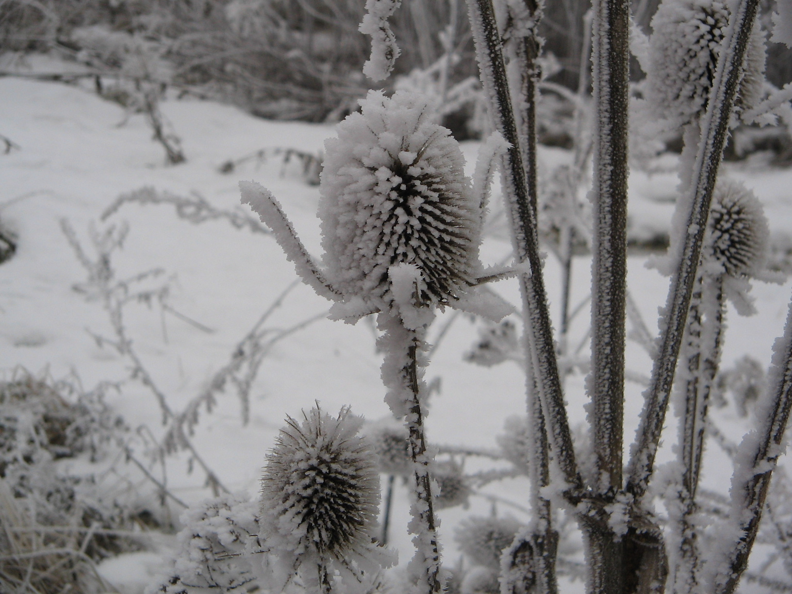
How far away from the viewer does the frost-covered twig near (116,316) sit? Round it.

Approx. 53 centimeters.

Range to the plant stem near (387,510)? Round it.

Approx. 46 centimeters.

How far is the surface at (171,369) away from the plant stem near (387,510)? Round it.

Approx. 38 centimeters.

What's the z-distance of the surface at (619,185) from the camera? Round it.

Approx. 22 centimeters.

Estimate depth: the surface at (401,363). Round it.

Approx. 18 centimeters.

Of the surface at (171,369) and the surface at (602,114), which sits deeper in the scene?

The surface at (171,369).

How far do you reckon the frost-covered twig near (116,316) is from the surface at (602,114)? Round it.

Approx. 45 centimeters.

